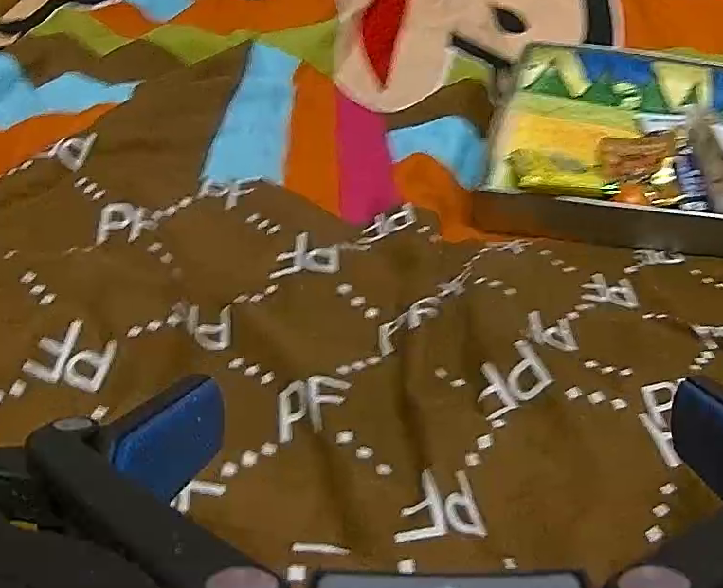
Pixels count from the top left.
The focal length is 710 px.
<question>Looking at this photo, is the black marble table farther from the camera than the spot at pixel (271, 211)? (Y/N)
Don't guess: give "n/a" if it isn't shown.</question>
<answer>n/a</answer>
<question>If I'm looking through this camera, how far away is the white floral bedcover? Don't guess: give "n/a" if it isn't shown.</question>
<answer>n/a</answer>
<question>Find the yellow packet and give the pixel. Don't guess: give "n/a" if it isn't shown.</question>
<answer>(552, 171)</answer>
